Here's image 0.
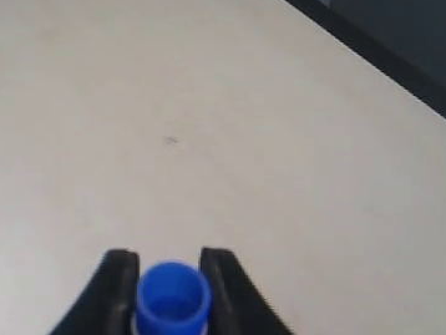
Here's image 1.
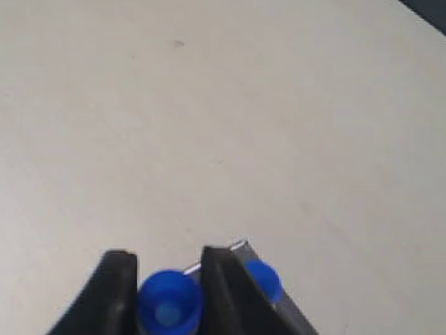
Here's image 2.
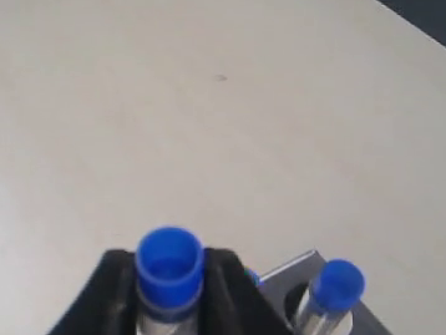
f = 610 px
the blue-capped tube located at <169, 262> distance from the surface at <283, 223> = 22 cm
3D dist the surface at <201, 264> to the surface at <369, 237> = 25 cm
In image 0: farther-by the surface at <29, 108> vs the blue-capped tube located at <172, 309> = 29 cm
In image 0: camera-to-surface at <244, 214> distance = 36 cm
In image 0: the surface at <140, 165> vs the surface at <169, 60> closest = the surface at <140, 165>
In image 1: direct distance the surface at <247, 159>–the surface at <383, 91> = 12 cm
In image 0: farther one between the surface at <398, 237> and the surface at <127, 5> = the surface at <127, 5>
